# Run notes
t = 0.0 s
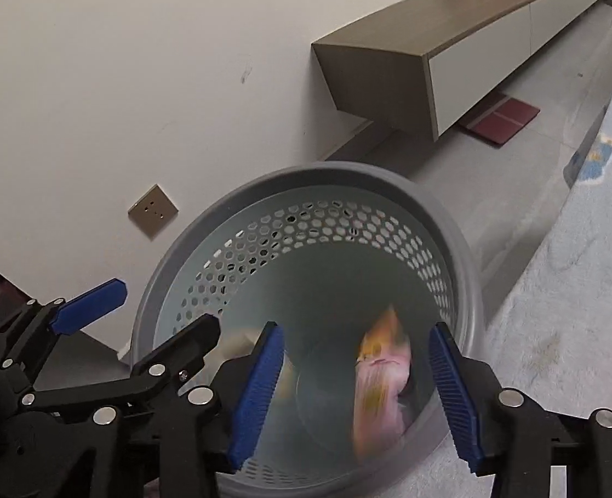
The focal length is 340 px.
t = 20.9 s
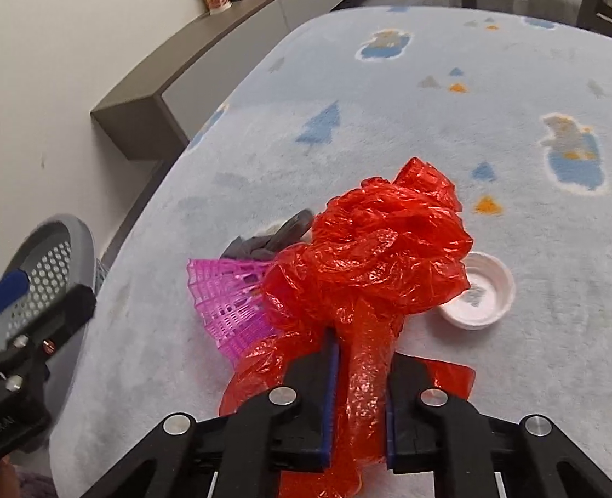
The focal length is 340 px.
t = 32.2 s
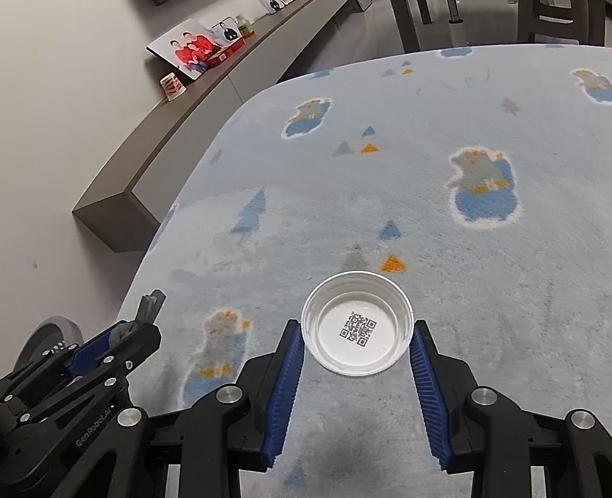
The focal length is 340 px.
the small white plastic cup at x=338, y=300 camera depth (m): 0.13
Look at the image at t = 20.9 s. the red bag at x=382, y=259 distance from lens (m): 0.11
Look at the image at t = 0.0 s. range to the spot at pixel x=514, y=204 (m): 0.69
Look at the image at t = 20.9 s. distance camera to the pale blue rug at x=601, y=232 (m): 0.15
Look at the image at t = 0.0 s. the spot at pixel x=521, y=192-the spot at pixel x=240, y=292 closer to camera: spot at pixel x=240, y=292
